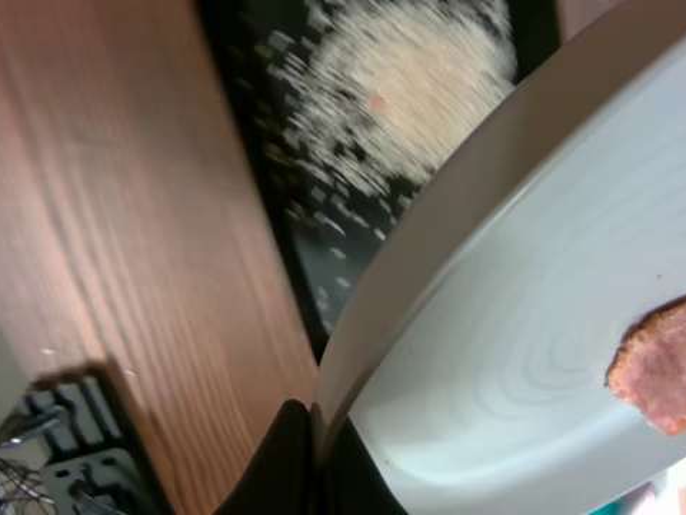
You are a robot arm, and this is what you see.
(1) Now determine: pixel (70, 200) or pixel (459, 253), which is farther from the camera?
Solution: pixel (70, 200)
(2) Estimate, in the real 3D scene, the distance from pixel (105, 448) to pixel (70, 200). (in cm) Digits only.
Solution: 17.7
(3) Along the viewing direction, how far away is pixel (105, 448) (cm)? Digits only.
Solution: 32.1
